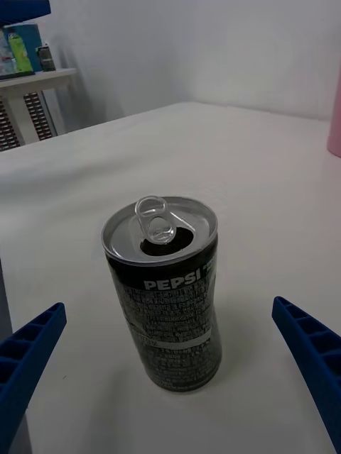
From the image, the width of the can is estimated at 4.5 cm.
